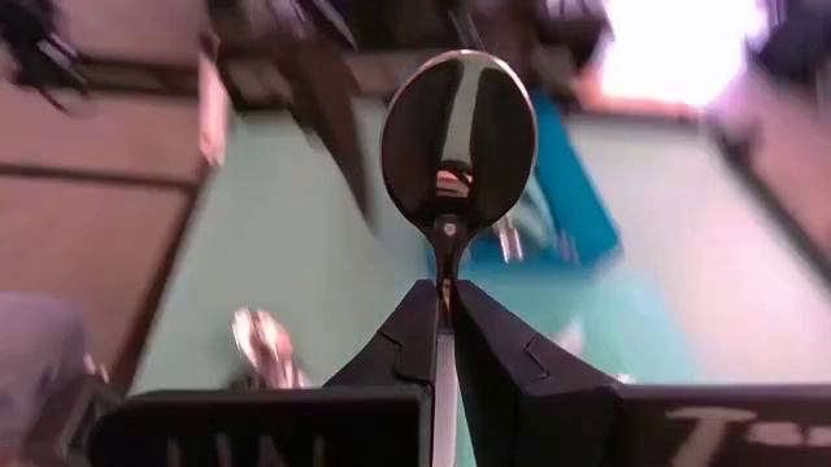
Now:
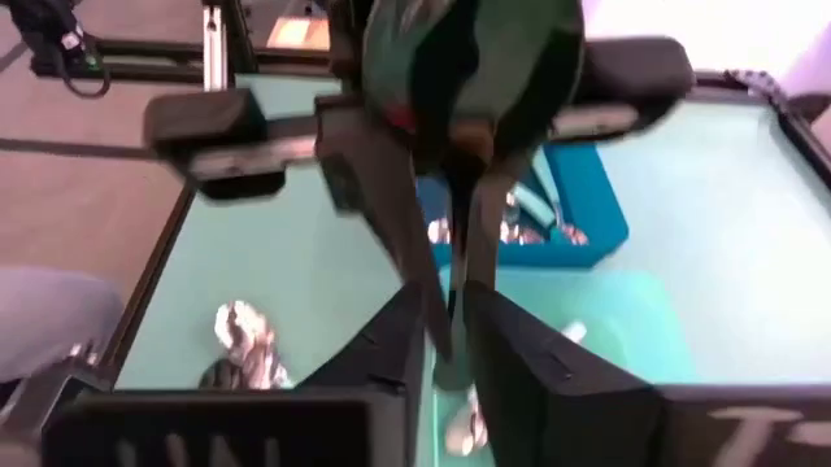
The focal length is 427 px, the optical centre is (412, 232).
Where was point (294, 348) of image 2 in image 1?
[309, 355]
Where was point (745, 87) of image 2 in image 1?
[697, 122]
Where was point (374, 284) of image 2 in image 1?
[388, 296]
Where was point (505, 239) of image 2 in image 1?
[506, 252]
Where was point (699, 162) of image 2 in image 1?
[667, 186]
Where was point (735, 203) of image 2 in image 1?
[701, 221]
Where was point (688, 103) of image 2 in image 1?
[652, 134]
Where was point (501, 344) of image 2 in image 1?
on the gripper
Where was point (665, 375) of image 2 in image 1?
[662, 373]
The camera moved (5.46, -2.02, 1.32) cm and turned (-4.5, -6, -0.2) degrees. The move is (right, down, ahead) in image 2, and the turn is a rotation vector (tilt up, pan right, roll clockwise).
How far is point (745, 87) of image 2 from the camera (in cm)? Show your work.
Match in image 1: (697, 122)
Lens distortion: small
With the camera's turn undone = (697, 122) rotated by (4.5, 6, 0.2) degrees = (776, 76)
Disparity in x = 776 - 745 = 31 px
Pixels from centre = 776 - 412 = 364 px
Depth = (focal length · move right - pixels from centre · move ahead) / disparity = (427 · 5.46 - 364 · 1.32) / 31 = (2331.42 - 480.48) / 31 = 1850.94 / 31 = 59.7 cm
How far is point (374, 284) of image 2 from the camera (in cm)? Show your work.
Match in image 1: (388, 296)
Lens distortion: small
With the camera's turn undone = (388, 296) rotated by (4.5, 6, 0.2) degrees = (433, 262)
Disparity in x = 433 - 374 = 59 px
Pixels from centre = 433 - 412 = 21 px
Depth = (focal length · move right - pixels from centre · move ahead) / disparity = (427 · 5.46 - 21 · 1.32) / 59 = (2331.42 - 27.72) / 59 = 2303.7 / 59 = 39.0 cm
